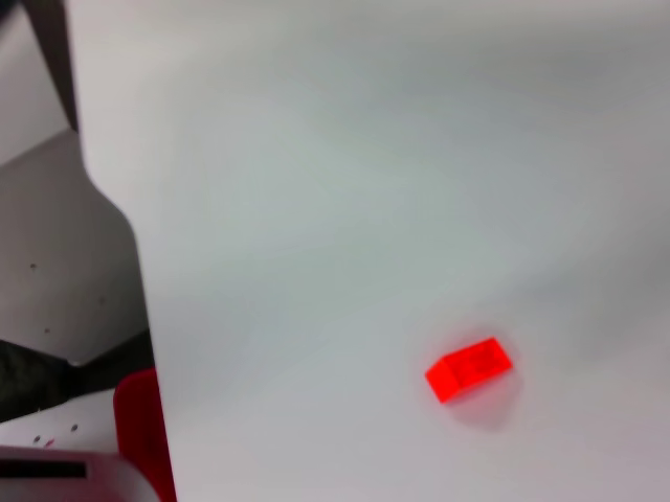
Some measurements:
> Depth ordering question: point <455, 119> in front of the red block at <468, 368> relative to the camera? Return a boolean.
False
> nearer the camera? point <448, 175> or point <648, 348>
Point <648, 348>.
